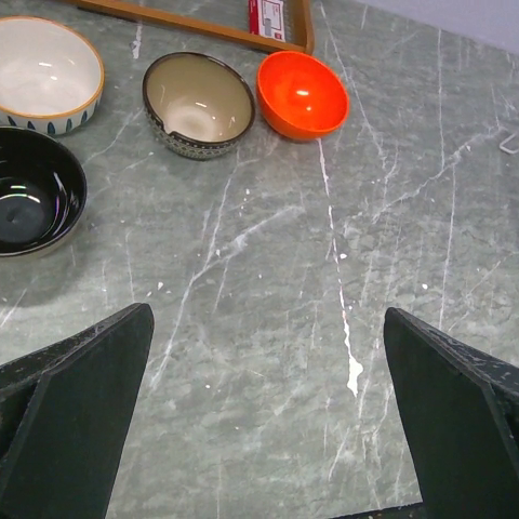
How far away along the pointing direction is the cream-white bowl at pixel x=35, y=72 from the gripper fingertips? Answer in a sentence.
The approach-axis offset between the TCP and the cream-white bowl at pixel x=35, y=72 is 316 millimetres.

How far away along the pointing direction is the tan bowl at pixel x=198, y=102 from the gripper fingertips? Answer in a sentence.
The approach-axis offset between the TCP and the tan bowl at pixel x=198, y=102 is 345 millimetres.

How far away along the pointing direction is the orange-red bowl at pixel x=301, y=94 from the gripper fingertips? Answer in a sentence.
The approach-axis offset between the TCP and the orange-red bowl at pixel x=301, y=94 is 403 millimetres.

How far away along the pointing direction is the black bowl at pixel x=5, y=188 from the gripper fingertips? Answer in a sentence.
The approach-axis offset between the TCP and the black bowl at pixel x=5, y=188 is 192 millimetres.

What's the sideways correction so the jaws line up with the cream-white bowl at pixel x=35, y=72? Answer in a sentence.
To line the gripper up with the cream-white bowl at pixel x=35, y=72, it needs to move 232 millimetres left.

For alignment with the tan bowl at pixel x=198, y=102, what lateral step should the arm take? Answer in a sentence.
The lateral shift required before the jaws line up with the tan bowl at pixel x=198, y=102 is 84 millimetres left.

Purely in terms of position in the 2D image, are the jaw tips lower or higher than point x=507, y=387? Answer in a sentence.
The jaw tips are higher in the 2D image.

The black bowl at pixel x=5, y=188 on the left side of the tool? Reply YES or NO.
YES

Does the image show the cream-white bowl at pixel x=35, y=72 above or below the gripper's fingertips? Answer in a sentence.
The cream-white bowl at pixel x=35, y=72 appears above the gripper's fingertips in the image.

